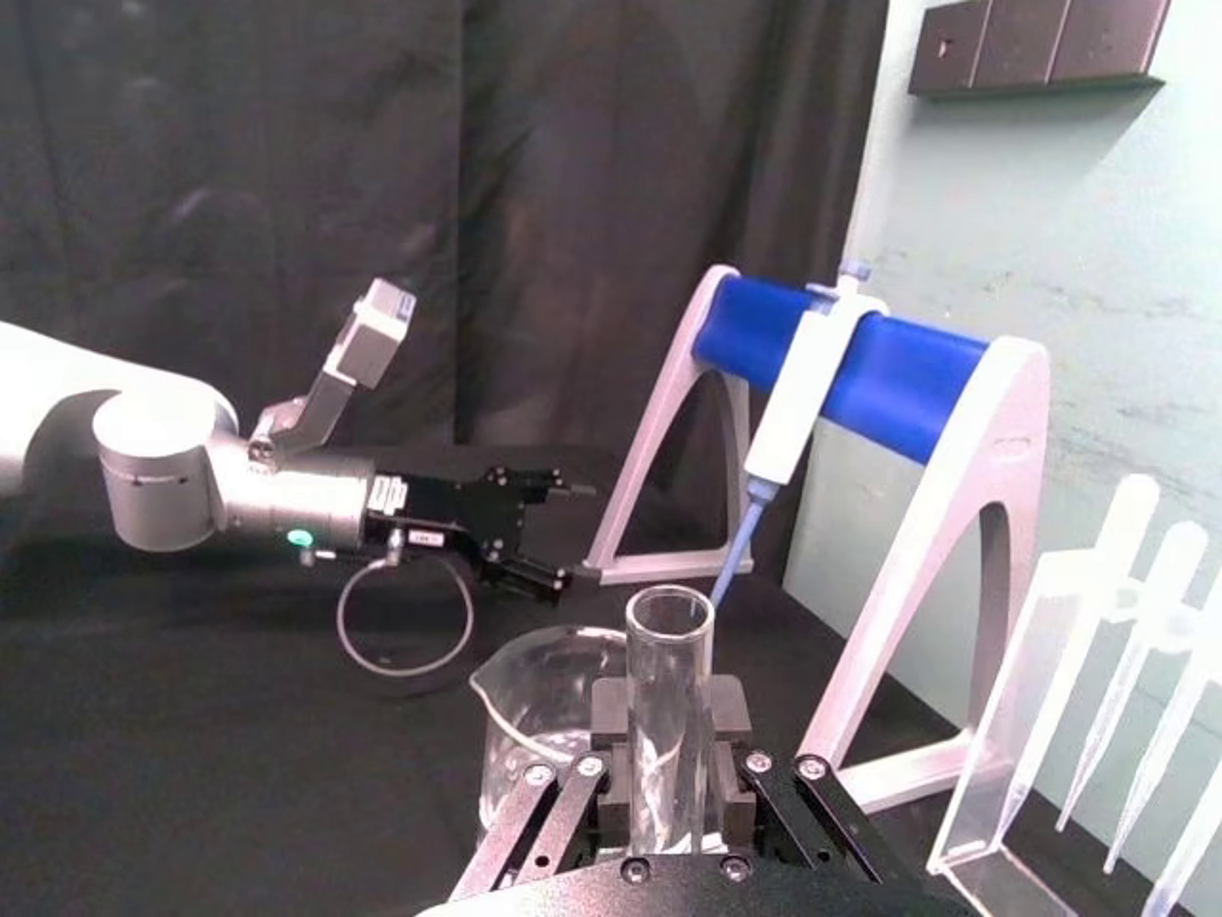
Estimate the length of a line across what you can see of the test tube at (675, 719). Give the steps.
Physical size ≈ 1.5 cm
Edge pixels: (629, 719), (709, 719)
Size in the image = 709 - 629 = 80 px
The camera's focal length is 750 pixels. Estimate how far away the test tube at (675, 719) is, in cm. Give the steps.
Depth = focal length * physical size / size in the image = 750 * 1.5 / 80 = 14.1 cm
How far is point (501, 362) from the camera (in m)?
0.926
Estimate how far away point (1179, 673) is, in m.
0.668
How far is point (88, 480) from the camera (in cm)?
69.6
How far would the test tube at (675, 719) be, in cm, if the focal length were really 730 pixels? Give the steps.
Depth = focal length * physical size / size in the image = 730 * 1.5 / 80 = 13.7 cm
